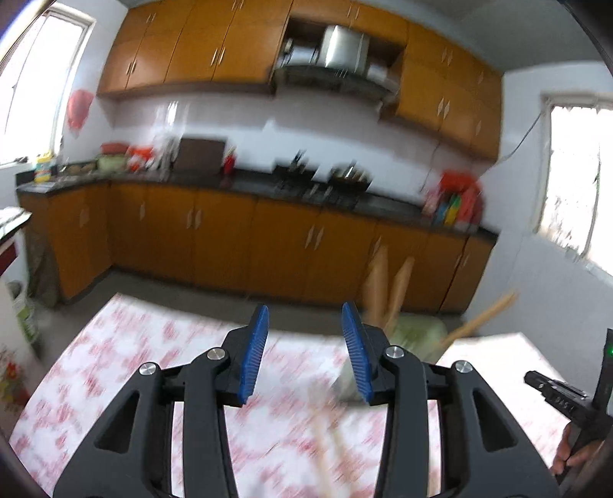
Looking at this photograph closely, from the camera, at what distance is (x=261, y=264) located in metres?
1.498

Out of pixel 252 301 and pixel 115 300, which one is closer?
pixel 115 300

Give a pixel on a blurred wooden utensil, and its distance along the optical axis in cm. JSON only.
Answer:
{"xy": [319, 440], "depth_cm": 24.9}

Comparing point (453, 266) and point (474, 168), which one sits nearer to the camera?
point (453, 266)

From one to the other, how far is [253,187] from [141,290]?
1.081 m

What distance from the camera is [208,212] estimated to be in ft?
4.435

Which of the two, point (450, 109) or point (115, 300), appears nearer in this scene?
point (115, 300)

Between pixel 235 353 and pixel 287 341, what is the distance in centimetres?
38.6

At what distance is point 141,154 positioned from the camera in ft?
5.146

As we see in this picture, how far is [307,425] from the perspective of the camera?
0.895 feet

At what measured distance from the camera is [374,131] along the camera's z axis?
5.817 ft

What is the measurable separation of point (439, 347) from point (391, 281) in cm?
140.9

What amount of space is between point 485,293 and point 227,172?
2422 mm

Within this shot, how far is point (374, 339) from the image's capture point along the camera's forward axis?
0.089 m

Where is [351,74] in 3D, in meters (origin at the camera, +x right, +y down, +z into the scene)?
(0.296, -1.134, 1.214)

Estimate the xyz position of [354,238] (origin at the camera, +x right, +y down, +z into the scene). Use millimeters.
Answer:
(312, -65, 1476)

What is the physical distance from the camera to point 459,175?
1818 millimetres

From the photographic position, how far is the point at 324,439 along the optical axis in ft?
0.829
